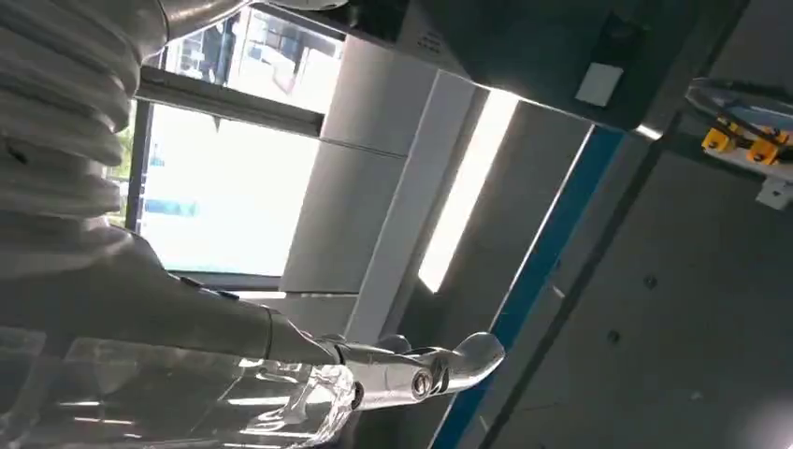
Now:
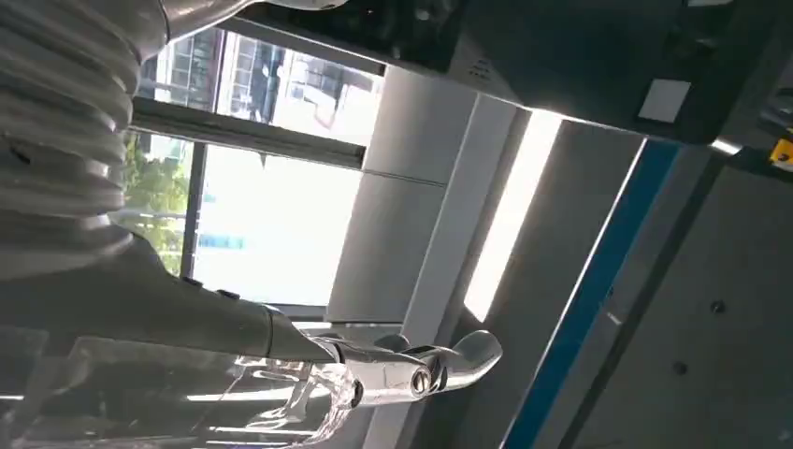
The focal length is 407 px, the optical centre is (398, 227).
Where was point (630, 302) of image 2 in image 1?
[574, 276]
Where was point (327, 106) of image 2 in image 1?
[286, 69]
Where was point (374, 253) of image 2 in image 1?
[331, 223]
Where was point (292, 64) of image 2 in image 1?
[249, 21]
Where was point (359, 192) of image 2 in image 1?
[317, 161]
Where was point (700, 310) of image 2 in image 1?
[635, 284]
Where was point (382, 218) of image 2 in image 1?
[340, 188]
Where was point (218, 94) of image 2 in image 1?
[166, 49]
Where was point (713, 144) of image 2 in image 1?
[638, 129]
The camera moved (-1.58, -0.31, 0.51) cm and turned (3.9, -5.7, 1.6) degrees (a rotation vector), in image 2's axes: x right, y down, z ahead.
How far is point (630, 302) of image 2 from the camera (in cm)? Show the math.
In image 1: (574, 276)
Lens distortion: small
Without the rotation = (574, 276) rotated by (-3.9, 5.7, -1.6) degrees = (628, 302)
Disparity in x = 628 - 630 = -2 px, too small to triangulate
Depth: about 209.9 cm
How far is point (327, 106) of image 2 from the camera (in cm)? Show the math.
In image 1: (286, 69)
Lens distortion: small
Without the rotation = (286, 69) rotated by (-3.9, 5.7, -1.6) degrees = (327, 106)
Disparity in x = 327 - 327 = 0 px, too small to triangulate
Depth: about 297.5 cm
